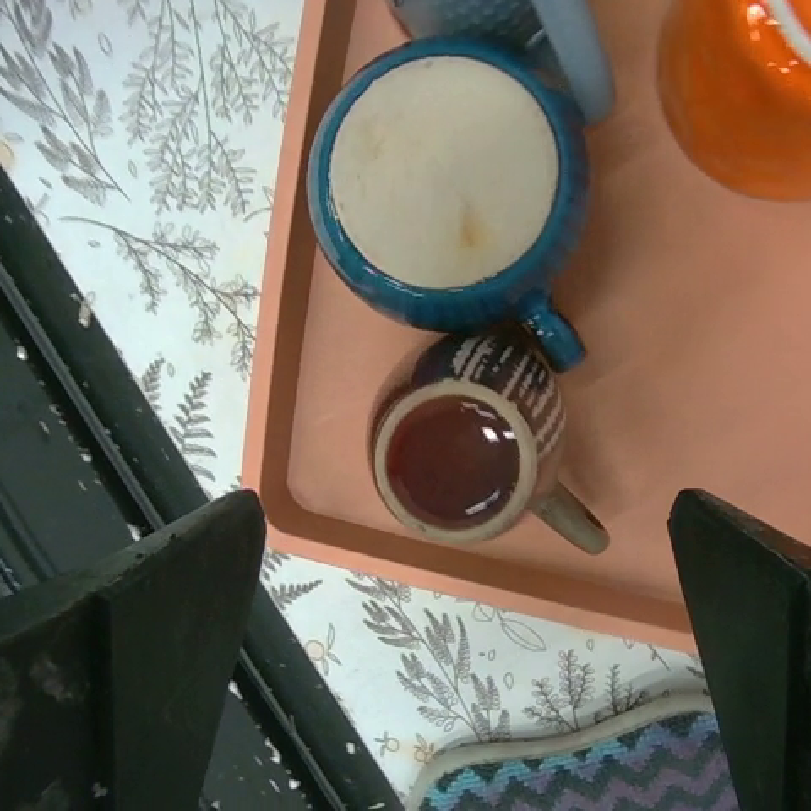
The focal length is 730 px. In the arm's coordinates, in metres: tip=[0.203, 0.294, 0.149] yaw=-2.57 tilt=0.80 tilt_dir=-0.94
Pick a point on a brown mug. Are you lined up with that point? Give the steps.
Brown mug: at (470, 418)
Going straight down, the gripper lands at: (477, 474)
Offset right in the picture ~ -0.002 m
Offset up in the picture ~ 0.014 m
Picture right, in the arm's axes = (cos(yaw), sin(yaw)) = (cos(-2.57), sin(-2.57)) = (-0.841, -0.541)
Picture up, in the arm's axes = (-sin(yaw), cos(yaw)) = (0.541, -0.841)
Move = offset right * picture right + offset up * picture up = -0.002 * (-0.841, -0.541) + 0.014 * (0.541, -0.841) = (0.009, -0.011) m
Goal = tip + move = (0.203, 0.294) + (0.009, -0.011) = (0.212, 0.283) m
Distance to move = sqrt(0.009**2 + (-0.011)**2) = 0.014 m
Lined up (within 0.02 m)? 0.014 < 0.02, so yes
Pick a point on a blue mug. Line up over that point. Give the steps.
Blue mug: at (450, 178)
Going straight down, the gripper lands at: (477, 474)
Offset right in the picture ~ -0.008 m
Offset up in the picture ~ 0.079 m
Picture right, in the arm's axes = (cos(yaw), sin(yaw)) = (cos(-2.57), sin(-2.57)) = (-0.841, -0.541)
Picture up, in the arm's axes = (-sin(yaw), cos(yaw)) = (0.541, -0.841)
Move = offset right * picture right + offset up * picture up = -0.008 * (-0.841, -0.541) + 0.079 * (0.541, -0.841) = (0.049, -0.062) m
Goal = tip + move = (0.203, 0.294) + (0.049, -0.062) = (0.252, 0.232) m
Distance to move = sqrt(0.049**2 + (-0.062)**2) = 0.079 m
Lined up to begin with (within 0.02 m)? 0.079 >= 0.02, so no
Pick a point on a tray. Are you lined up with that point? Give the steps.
Tray: at (764, 320)
Going straight down, the gripper lands at: (477, 474)
Offset right in the picture ~ 0.098 m
Offset up in the picture ~ 0.042 m
Picture right, in the arm's axes = (cos(yaw), sin(yaw)) = (cos(-2.57), sin(-2.57)) = (-0.841, -0.541)
Picture up, in the arm's axes = (-sin(yaw), cos(yaw)) = (0.541, -0.841)
Move = offset right * picture right + offset up * picture up = 0.098 * (-0.841, -0.541) + 0.042 * (0.541, -0.841) = (-0.060, -0.088) m
Goal = tip + move = (0.203, 0.294) + (-0.060, -0.088) = (0.143, 0.206) m
Distance to move = sqrt((-0.060)**2 + (-0.088)**2) = 0.107 m
Lined up (within 0.02 m)? 0.107 >= 0.02, so no
